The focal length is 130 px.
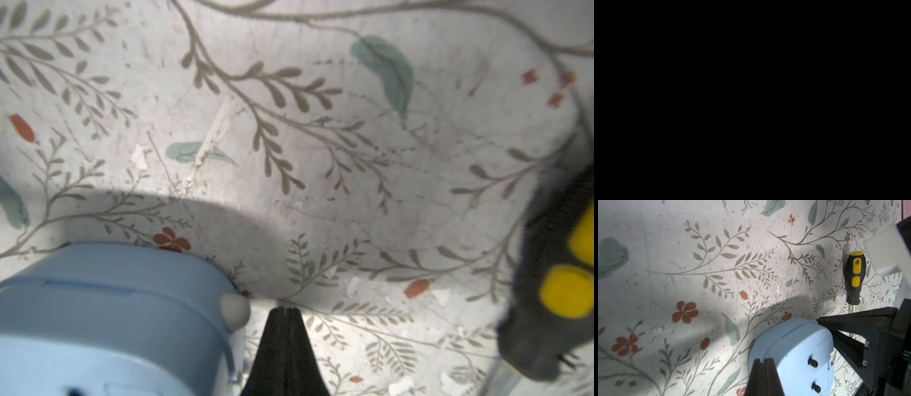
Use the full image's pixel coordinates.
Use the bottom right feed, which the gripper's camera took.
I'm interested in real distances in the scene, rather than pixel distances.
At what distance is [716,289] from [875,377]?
15.5cm

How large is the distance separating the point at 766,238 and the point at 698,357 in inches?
4.40

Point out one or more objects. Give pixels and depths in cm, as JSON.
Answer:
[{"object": "alarm", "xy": [797, 356], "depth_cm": 11.1}, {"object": "thin rectangular hatch", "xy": [822, 352], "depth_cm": 13.0}, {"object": "black-and-yellow screwdriver", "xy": [855, 277], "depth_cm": 18.8}]

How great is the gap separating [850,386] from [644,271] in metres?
0.387

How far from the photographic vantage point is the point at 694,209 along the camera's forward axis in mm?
91

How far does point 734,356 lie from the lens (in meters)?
0.124

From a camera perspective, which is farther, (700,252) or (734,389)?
(734,389)

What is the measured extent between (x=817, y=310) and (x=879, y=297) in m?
0.250

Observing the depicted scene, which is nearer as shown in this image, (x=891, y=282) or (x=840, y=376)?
(x=840, y=376)

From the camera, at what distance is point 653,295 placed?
0.287ft

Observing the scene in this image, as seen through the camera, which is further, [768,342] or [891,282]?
[891,282]

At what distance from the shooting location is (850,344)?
14.0cm

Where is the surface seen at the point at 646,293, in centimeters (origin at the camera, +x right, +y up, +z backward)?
(-6.7, 0.3, -8.6)

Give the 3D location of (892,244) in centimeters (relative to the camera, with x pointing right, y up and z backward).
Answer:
(9.2, 3.4, -8.0)

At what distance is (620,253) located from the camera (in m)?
0.077

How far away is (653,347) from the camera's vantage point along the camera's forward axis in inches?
3.62

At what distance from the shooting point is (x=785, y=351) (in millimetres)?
107

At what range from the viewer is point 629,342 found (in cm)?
8.5
